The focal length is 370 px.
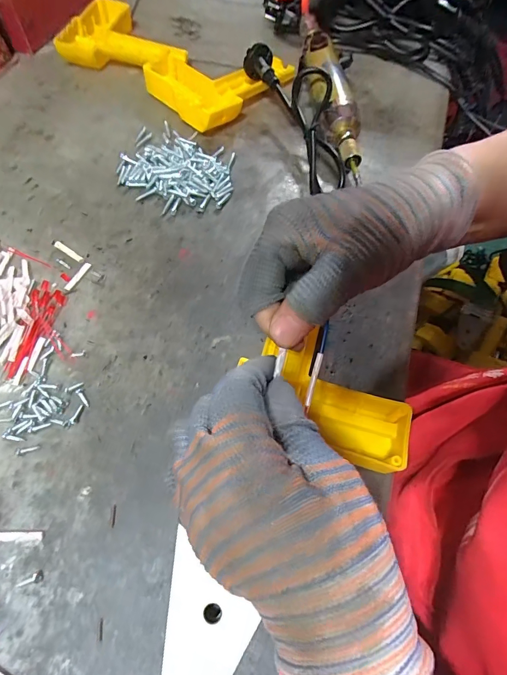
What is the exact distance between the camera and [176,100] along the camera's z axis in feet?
1.316

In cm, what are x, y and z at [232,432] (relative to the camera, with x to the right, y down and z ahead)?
(-0.8, 3.8, 14.3)

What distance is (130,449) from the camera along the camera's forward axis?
0.242 meters

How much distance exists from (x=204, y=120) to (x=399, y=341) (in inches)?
11.37

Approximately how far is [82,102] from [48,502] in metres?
0.412

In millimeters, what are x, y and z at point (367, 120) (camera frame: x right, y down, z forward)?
(124, -235, 423)

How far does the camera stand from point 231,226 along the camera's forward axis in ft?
1.131

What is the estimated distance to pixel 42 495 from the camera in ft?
0.738

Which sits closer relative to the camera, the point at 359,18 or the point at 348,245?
the point at 348,245

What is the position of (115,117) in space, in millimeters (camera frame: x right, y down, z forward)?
(-147, -230, 400)

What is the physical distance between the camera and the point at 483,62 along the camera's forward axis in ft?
1.595

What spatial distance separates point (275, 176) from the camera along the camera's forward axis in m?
0.377

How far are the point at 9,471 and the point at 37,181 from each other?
0.910 ft

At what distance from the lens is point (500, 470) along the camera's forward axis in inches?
8.56

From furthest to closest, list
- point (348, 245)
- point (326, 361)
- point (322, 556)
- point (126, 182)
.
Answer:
point (126, 182) > point (326, 361) > point (348, 245) > point (322, 556)

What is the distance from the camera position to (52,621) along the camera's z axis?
0.193 m

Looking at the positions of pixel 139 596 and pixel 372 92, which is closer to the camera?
pixel 139 596

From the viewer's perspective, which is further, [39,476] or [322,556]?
[39,476]

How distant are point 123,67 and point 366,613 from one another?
0.559 m

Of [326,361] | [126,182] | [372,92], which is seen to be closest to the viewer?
[326,361]

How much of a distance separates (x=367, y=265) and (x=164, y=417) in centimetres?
16.5

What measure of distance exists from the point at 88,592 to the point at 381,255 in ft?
0.799

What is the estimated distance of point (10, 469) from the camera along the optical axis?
0.232m
